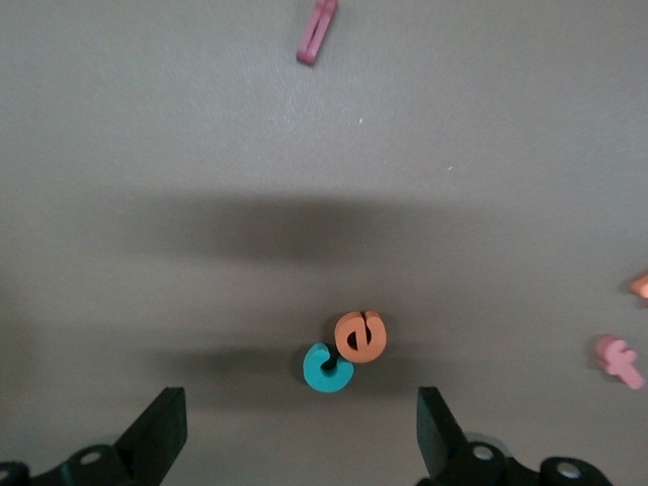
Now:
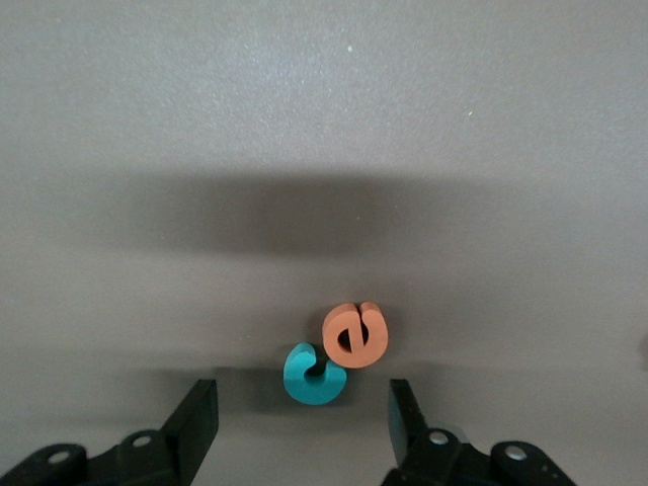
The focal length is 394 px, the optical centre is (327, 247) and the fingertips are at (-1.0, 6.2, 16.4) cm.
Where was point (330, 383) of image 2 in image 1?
[341, 375]
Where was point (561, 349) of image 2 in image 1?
[528, 346]
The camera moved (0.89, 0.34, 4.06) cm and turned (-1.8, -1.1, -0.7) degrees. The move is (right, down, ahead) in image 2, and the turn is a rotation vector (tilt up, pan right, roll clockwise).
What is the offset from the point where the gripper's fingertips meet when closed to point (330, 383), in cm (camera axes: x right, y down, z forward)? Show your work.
Match in image 1: (341, 375)
Lens distortion: small
Without the rotation = (341, 375) rotated by (1.8, 1.1, 0.7) degrees = (347, 362)
Parallax in y = 362 - 383 = -21 px
Pixels from centre = 362 - 247 = 115 px
Depth = (focal length * move down - pixels from centre * move ahead) / parallax = (394 * 0.34 - 115 * 4.06) / (-21) = (133.96 - 466.9) / (-21) = -332.94 / (-21) = 15.9 cm
Right of the camera = (x - centre x) * depth / focal length = (330 - 327) * 15.9 / 394 = 0.1 cm
Down from the camera = (y - centre y) * depth / focal length = (383 - 247) * 15.9 / 394 = 5.5 cm
Offset = (right, down, depth) - fingertips = (0.1, 5.5, 15.9) - (-1.0, 6.2, 16.4) = (1.1, -0.7, -0.5) cm
Would closing now pinch that exact spot? yes
